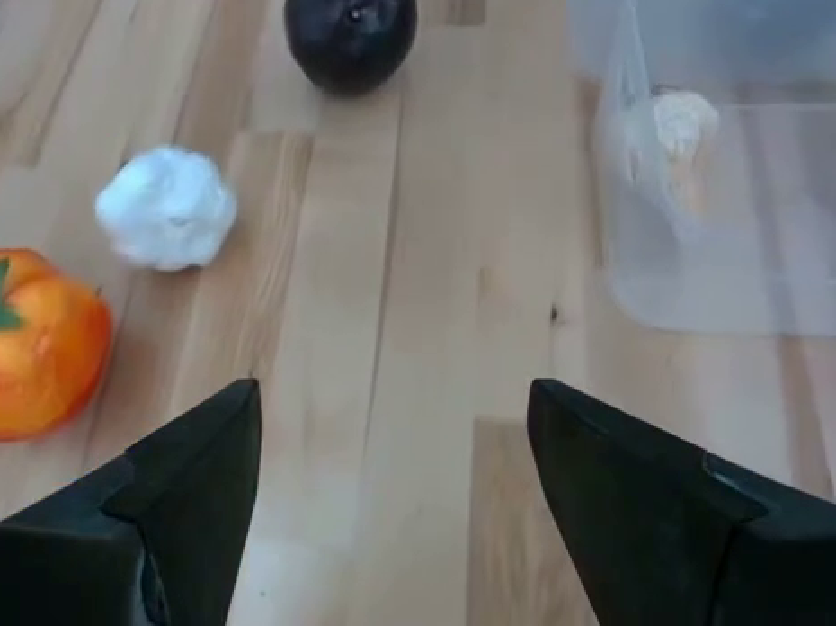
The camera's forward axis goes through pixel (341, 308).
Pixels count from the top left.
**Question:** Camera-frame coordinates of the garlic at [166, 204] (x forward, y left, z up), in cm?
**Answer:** 24.9, 7.5, 4.5

